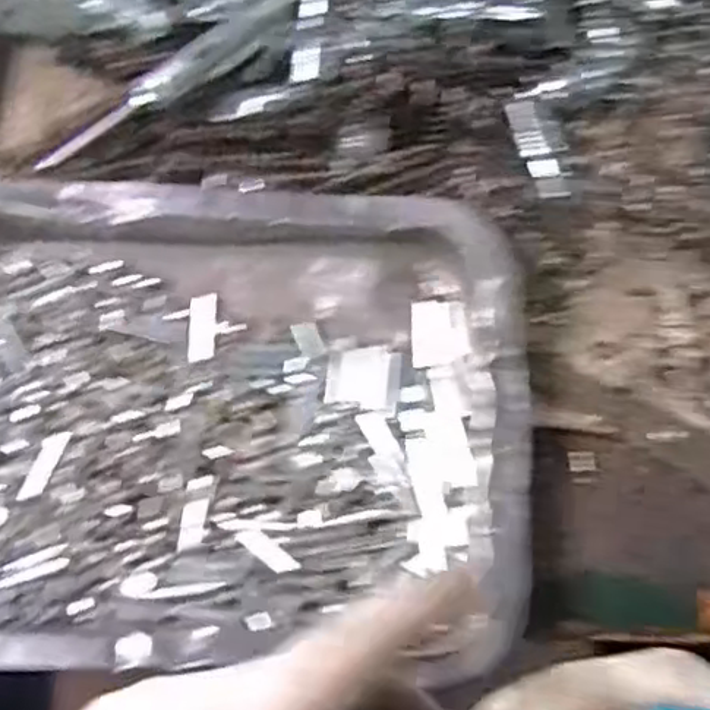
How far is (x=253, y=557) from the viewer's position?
34.9 cm

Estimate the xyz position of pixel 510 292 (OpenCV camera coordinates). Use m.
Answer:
(0.061, -0.026, 0.361)

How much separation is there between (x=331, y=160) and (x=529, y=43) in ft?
0.361

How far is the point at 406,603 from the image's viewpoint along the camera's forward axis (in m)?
0.249

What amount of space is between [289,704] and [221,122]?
26.6 cm

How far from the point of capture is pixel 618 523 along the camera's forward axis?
36.3 centimetres

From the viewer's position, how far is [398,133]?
0.403 meters

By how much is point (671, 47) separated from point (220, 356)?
253mm

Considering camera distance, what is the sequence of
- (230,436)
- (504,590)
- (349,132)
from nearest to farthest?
(504,590) < (230,436) < (349,132)

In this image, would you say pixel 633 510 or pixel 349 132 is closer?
pixel 633 510

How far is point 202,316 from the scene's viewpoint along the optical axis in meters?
0.376

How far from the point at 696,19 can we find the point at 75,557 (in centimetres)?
36.2

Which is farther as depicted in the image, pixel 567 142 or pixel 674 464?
pixel 567 142

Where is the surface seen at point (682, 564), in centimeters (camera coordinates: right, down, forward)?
(12.3, 7.8, 35.7)

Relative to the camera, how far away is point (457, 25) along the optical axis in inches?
16.18

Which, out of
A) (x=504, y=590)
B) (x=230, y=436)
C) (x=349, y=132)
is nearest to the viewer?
(x=504, y=590)

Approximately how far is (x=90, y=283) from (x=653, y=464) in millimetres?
242

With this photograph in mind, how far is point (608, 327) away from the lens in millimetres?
389

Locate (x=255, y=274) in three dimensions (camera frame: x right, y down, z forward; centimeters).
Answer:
(-4.3, -3.5, 38.0)

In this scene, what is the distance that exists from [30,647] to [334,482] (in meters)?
0.125

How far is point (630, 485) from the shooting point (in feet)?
1.205

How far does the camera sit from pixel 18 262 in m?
0.373
